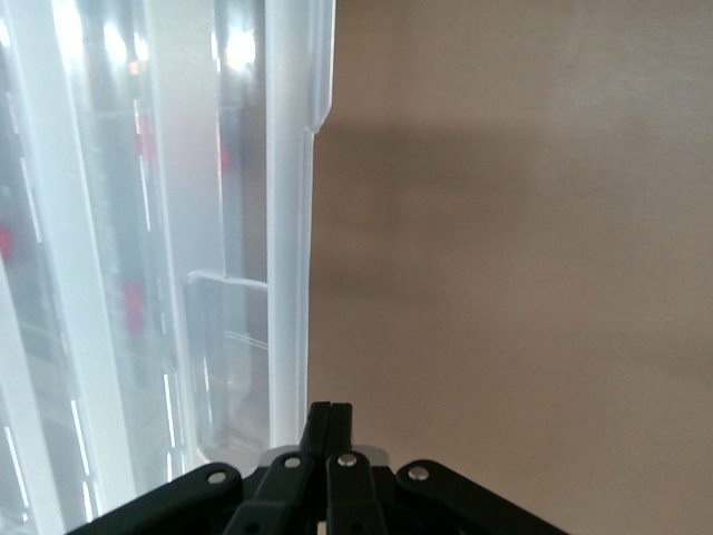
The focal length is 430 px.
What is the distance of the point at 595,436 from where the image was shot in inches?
11.78

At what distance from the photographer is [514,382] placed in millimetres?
308

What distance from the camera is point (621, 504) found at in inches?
12.14

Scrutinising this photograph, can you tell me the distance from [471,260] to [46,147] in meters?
0.243

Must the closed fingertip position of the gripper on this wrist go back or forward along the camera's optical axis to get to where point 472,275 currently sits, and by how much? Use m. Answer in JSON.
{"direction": "forward", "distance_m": 0.130}

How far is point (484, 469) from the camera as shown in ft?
1.114

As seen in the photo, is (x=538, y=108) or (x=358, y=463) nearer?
(x=358, y=463)

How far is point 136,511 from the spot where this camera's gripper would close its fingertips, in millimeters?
78

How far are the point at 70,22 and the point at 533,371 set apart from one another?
1.075ft

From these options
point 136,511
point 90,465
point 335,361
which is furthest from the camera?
point 335,361

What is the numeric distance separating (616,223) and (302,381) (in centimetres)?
20.3

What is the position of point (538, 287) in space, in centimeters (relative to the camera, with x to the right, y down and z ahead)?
(11.7, 1.2, 28.1)

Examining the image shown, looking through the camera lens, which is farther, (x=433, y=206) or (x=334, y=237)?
(x=334, y=237)

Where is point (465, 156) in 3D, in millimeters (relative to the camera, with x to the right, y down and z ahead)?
(67, -71, 272)

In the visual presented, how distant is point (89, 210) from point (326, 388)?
0.229m

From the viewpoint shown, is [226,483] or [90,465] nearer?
[226,483]

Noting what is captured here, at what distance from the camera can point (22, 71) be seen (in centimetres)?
17.6

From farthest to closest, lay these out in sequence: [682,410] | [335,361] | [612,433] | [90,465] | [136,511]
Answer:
[335,361], [612,433], [682,410], [90,465], [136,511]

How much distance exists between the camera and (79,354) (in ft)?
0.731

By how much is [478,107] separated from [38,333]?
0.269 m

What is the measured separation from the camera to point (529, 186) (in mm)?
264

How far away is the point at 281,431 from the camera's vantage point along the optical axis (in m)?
0.213

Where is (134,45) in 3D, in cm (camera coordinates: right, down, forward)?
(-11.7, -11.7, 22.2)

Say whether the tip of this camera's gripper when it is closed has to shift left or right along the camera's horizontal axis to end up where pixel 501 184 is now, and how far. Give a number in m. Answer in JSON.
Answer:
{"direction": "right", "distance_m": 0.100}

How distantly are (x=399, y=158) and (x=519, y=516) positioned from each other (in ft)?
0.759

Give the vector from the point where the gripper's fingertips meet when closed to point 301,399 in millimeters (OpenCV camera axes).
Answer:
(-18, 4, 48)

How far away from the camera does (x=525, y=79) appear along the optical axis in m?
0.247
